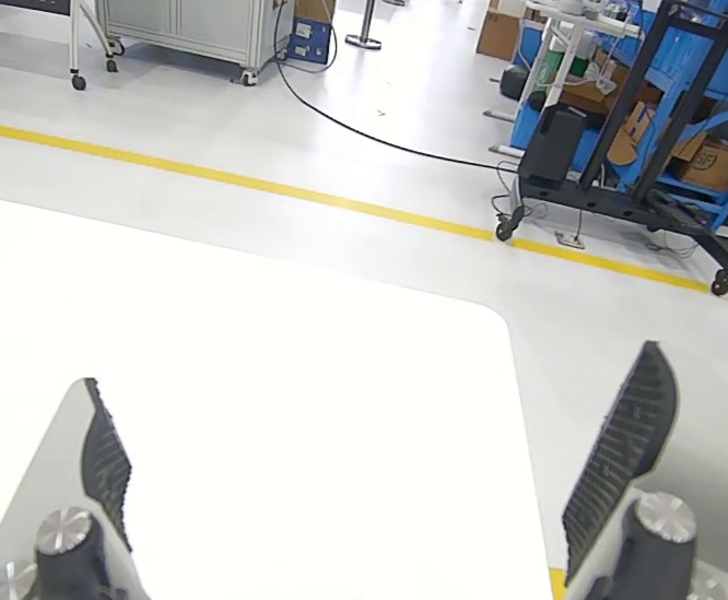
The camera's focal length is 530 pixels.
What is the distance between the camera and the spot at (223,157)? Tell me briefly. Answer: About 2.20 metres from the camera.
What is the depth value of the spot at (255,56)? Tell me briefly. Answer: Depth: 2.81 metres.
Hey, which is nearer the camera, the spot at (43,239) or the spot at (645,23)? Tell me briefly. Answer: The nearer one is the spot at (43,239).
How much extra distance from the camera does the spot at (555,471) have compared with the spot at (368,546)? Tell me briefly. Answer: Something like 0.93 metres.
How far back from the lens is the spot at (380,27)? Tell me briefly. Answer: 4.78 metres, roughly.
